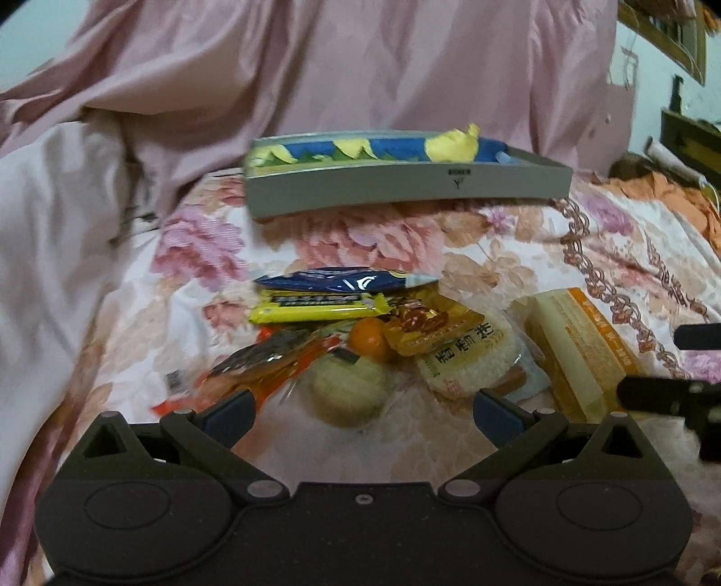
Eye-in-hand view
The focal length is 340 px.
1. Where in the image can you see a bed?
<495, 252>
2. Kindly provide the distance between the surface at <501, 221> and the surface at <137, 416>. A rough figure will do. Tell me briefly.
About 378 millimeters, straight-line.
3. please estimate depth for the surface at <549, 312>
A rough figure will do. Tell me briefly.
Depth: 227 millimeters.
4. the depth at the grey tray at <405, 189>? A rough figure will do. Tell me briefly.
Approximately 272 millimeters.
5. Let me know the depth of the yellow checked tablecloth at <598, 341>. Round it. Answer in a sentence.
I can't spot any yellow checked tablecloth.
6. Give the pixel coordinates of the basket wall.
No basket wall in view, so I can't say.
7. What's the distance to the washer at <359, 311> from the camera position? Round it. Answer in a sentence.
I can't answer that: there isn't a washer in the photo.
